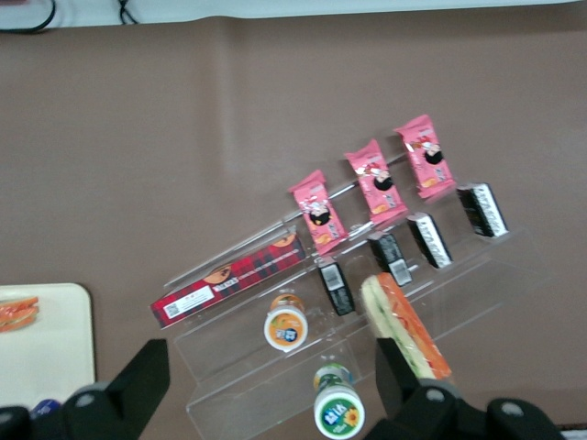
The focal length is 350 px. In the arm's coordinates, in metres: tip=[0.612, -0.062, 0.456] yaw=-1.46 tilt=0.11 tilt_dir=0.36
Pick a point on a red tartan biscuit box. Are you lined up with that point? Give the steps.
Red tartan biscuit box: pixel (282, 254)
Going straight down, the gripper lands at: (299, 253)
Error right in the picture ≈ -0.025 m
Error up in the picture ≈ 0.000 m
Picture right, in the arm's axes = (cos(yaw), sin(yaw)) = (cos(-1.46), sin(-1.46)) = (0.111, -0.994)
Picture up, in the arm's axes = (-sin(yaw), cos(yaw)) = (0.994, 0.111)
Move = error right * picture right + error up * picture up = -0.025 * (0.111, -0.994) + 0.000 * (0.994, 0.111) = (-0.003, 0.025) m
Goal = tip + move = (0.612, -0.062) + (-0.003, 0.025) = (0.609, -0.037) m
Distance to move = sqrt((-0.003)^2 + 0.025^2) = 0.025 m
Lined up (within 0.02 m)? 0.025 >= 0.02, so no
